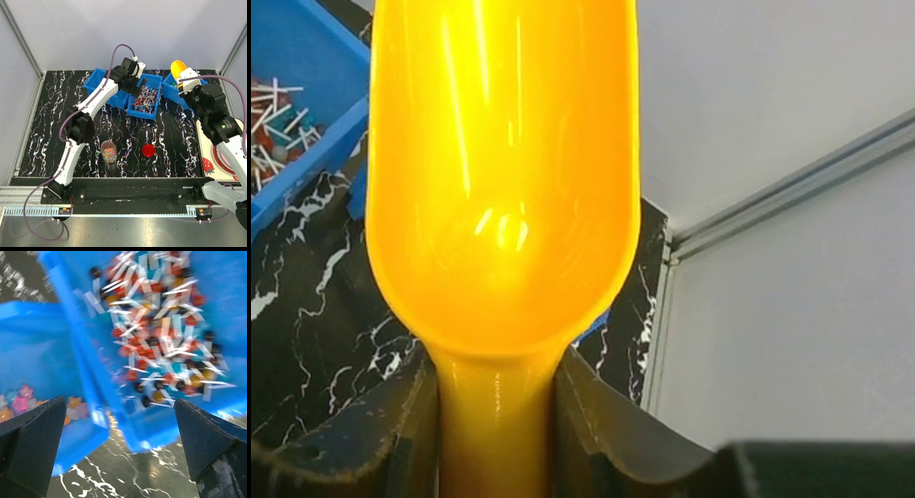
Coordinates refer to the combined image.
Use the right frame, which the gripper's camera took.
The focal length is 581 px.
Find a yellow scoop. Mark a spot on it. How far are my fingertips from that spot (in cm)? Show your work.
Where the fingertips would meet: at (495, 347), depth ≈ 14.9 cm
Yellow scoop: at (503, 131), depth ≈ 12.7 cm
Forward = object depth - fingertip depth = 12.7 - 14.9 = -2.2 cm
Right of the fingertips ≈ 0.2 cm
Down from the fingertips ≈ -5.0 cm
Distance = √(forward² + right² + down²) = √((-2.2)² + 0.2² + (-5.0)²) = 5.5 cm
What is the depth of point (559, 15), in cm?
12.4
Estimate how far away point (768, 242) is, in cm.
64.6
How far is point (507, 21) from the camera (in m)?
0.12
